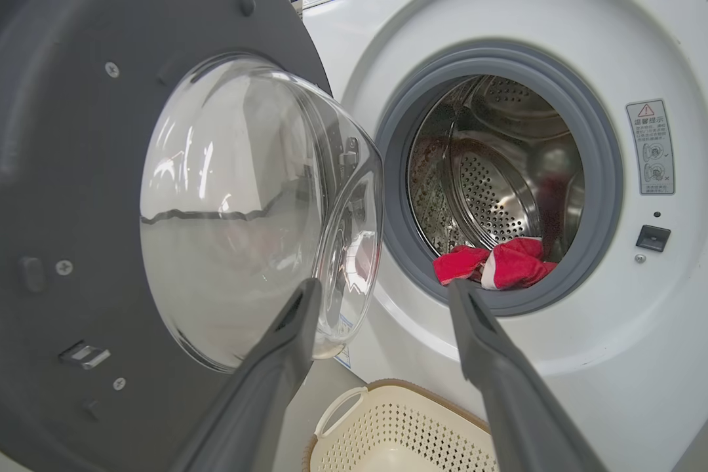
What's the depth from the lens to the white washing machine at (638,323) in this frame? 31.1 cm
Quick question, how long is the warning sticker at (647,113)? 8.0 cm
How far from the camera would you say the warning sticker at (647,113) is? 26.1 cm
